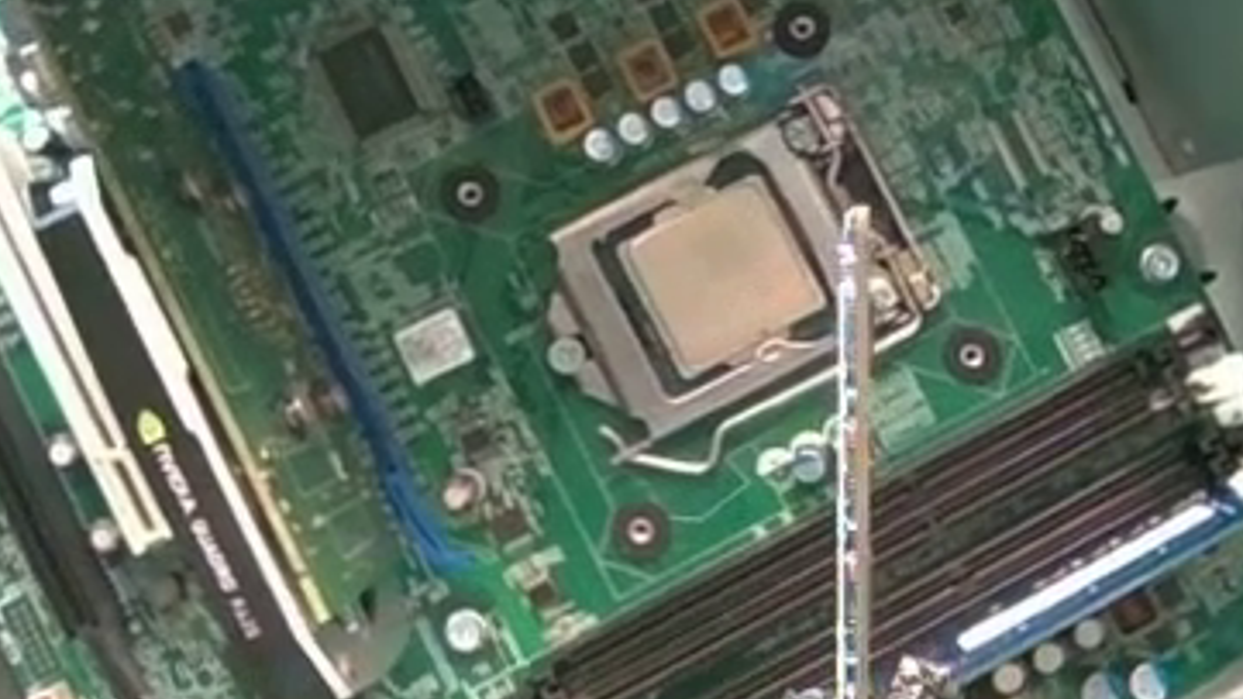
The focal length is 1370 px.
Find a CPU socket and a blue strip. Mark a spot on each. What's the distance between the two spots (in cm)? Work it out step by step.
CPU socket: pixel (697, 294), depth ~ 27.0 cm
Blue strip: pixel (208, 94), depth ~ 26.4 cm
Gap in the image plane ~ 10.2 cm
Depth gap = 27.0 - 26.4 = 0.6 cm
Total distance = sqrt(gap in the image plane**2 + depth gap**2) = sqrt(10.2**2 + 0.6**2) = 10.2 cm
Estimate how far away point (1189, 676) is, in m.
0.277
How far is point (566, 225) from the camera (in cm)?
27.5
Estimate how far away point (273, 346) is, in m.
0.232
